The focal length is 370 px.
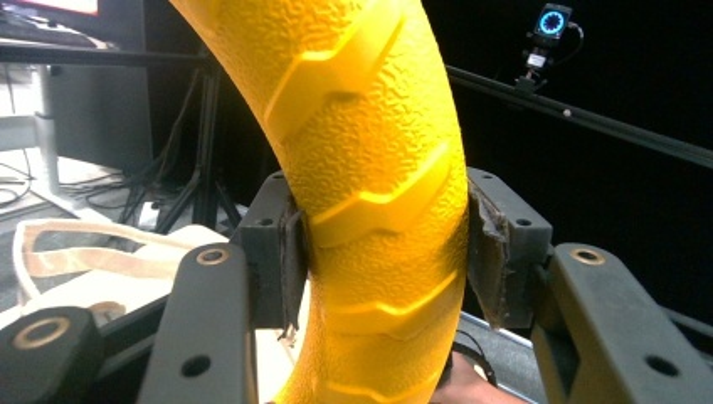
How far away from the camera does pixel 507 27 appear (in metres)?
1.12

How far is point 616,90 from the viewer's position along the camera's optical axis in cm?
108.5

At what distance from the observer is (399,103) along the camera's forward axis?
7.5cm

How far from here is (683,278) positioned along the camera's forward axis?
119.5cm

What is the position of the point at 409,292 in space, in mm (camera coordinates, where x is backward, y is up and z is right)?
(-87, -21, 12)

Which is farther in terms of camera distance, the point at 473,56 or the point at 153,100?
the point at 153,100

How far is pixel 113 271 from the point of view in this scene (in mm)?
365

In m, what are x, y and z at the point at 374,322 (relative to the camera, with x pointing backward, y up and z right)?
(-0.088, -0.029, 0.004)

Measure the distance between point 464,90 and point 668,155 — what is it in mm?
636

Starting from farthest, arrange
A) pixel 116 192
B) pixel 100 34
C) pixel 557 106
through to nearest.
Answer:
pixel 116 192 → pixel 100 34 → pixel 557 106

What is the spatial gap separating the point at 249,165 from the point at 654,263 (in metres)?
1.62

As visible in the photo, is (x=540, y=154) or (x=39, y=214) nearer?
(x=540, y=154)

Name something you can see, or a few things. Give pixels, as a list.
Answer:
- ring (370,186)

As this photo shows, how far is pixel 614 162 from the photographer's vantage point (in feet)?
3.75

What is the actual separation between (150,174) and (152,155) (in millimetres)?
105

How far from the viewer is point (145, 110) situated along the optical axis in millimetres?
1652

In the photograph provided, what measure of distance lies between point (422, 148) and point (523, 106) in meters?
1.22

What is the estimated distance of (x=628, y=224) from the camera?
1.20 m
